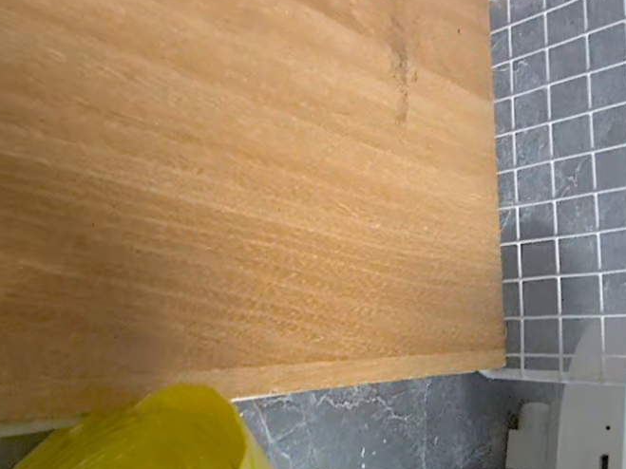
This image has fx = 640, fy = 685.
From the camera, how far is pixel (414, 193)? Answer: 21.1 centimetres from the camera.
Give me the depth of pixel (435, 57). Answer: Approximately 22.9 centimetres.
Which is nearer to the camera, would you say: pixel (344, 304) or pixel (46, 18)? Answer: Pixel (46, 18) is nearer the lens.
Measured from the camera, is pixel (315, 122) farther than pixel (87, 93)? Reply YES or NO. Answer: YES
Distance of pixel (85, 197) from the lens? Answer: Its depth is about 11.6 centimetres.
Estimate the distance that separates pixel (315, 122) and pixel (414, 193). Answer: They're about 5.0 centimetres apart.
